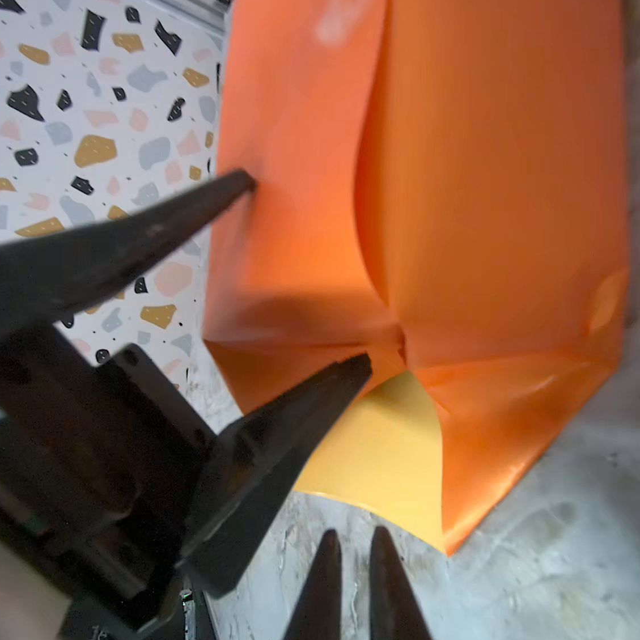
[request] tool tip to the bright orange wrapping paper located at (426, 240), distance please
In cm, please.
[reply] 7.2
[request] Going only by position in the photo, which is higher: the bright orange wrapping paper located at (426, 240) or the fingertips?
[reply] the bright orange wrapping paper located at (426, 240)
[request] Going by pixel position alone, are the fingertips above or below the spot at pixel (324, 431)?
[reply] below
